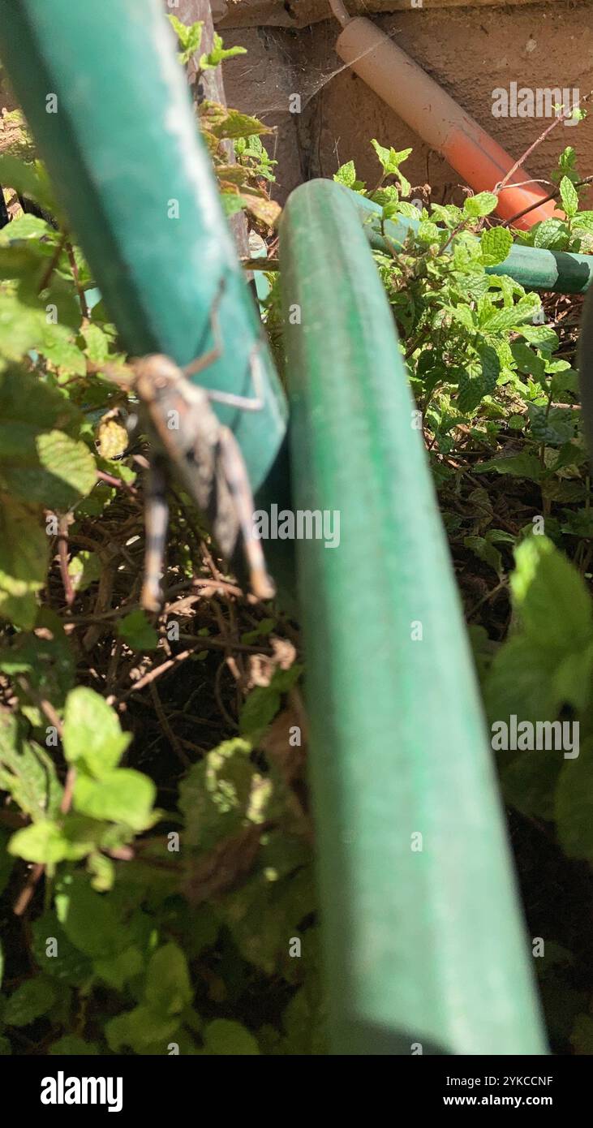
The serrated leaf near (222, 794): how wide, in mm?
The serrated leaf near (222, 794): about 21 millimeters.
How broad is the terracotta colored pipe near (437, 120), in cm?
Just about 2.8 centimeters.
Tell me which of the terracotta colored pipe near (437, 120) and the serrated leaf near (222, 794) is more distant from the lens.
The terracotta colored pipe, I'd say.
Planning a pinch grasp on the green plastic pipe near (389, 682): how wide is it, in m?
Maybe 0.023 meters.
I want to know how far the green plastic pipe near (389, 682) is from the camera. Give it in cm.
The camera is 20.6 centimeters from the green plastic pipe near (389, 682).
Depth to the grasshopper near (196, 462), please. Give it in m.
Estimated at 0.236 meters.
